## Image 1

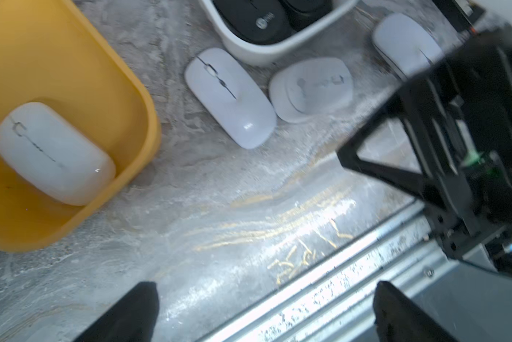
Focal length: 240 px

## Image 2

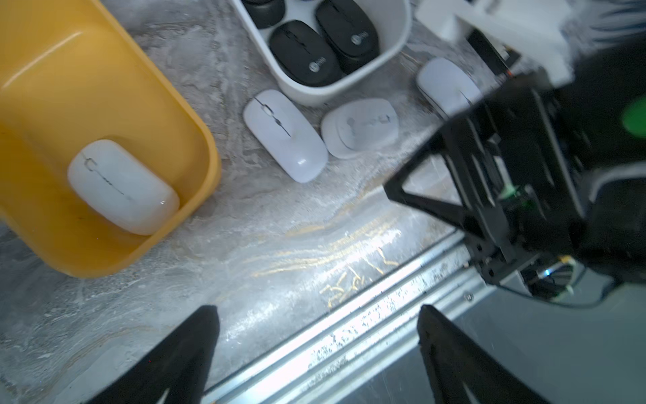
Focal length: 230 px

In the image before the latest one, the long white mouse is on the right.
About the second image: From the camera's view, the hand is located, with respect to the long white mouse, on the left.
